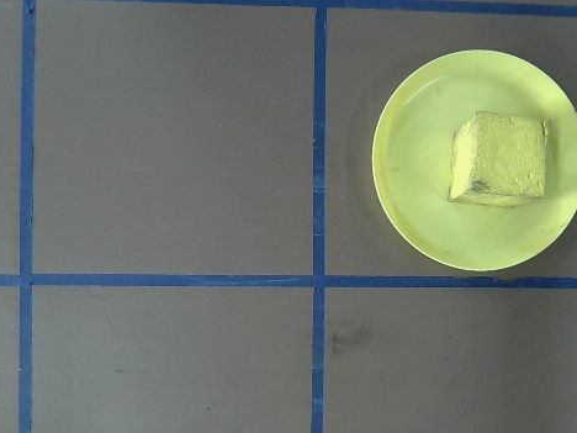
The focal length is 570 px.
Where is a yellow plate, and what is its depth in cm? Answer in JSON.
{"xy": [464, 236], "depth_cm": 49.2}
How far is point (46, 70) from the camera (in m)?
0.469
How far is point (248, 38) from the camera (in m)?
0.480
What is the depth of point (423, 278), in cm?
49.5
